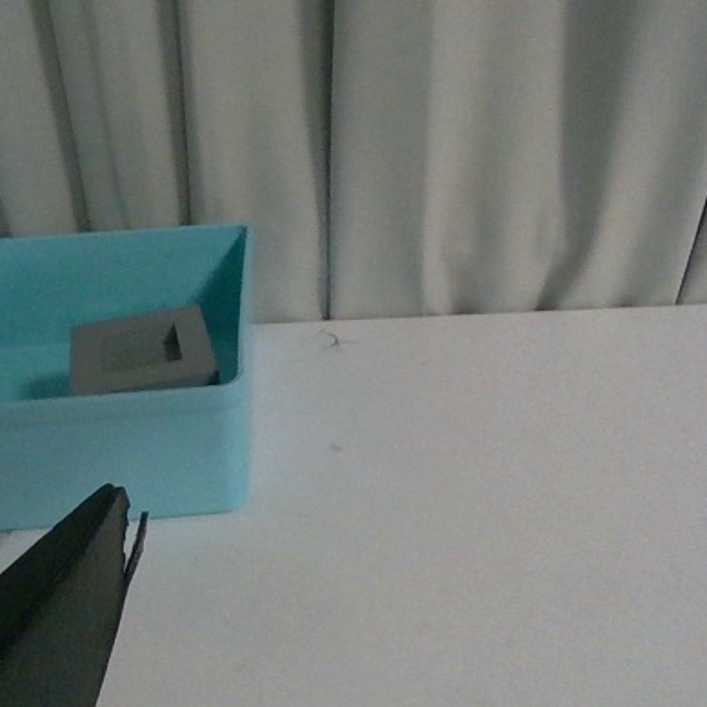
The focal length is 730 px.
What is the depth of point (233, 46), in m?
0.518
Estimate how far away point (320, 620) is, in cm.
39.2
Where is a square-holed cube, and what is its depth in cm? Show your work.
Pixel: (144, 351)
Opposite edges: (72, 355), (210, 344)
Size in pixels = sqrt((210 - 72)**2 + (355 - 344)**2) = 138 px
Actual size ~ 9.0 cm
Distance from the camera = focal length * actual size / size in pixels = 730 * 9.0 / 138 = 47.6 cm
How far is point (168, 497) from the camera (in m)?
0.445
